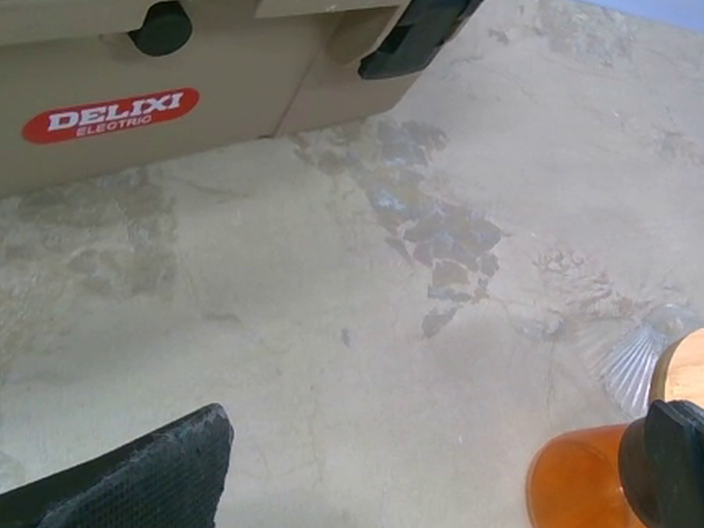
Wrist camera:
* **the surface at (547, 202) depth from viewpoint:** 54.2 centimetres
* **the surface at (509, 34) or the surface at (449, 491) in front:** the surface at (449, 491)
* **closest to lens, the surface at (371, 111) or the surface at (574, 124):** the surface at (371, 111)
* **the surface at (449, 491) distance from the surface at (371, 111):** 25.6 centimetres
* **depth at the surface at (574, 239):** 53.6 centimetres
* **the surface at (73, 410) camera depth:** 34.1 centimetres
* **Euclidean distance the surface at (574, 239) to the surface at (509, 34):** 21.0 centimetres
